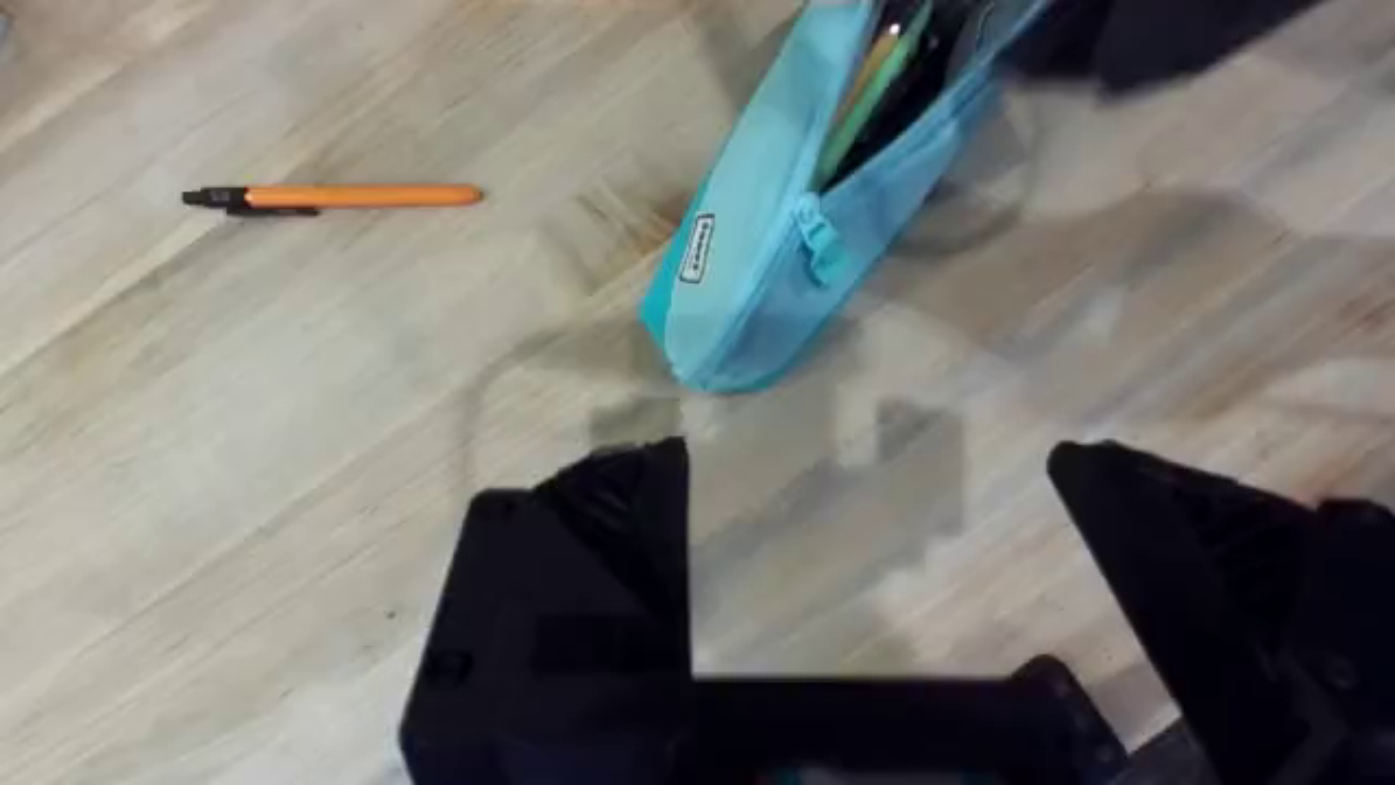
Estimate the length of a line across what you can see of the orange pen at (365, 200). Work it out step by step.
Real size: about 14.7 cm
Edges: (184, 202), (480, 199)
Apparent size = sqrt((480 - 184)^2 + (202 - 199)^2) = 296 px
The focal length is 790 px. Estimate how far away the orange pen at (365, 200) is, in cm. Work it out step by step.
Distance from the camera = focal length * real size / apparent size = 790 * 14.7 / 296 = 39.2 cm
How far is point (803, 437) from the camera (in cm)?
41.0
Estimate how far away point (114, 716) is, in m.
0.402
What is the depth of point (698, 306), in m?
0.356
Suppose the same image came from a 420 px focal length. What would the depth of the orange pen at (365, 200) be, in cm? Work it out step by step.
Distance from the camera = focal length * real size / apparent size = 420 * 14.7 / 296 = 20.9 cm
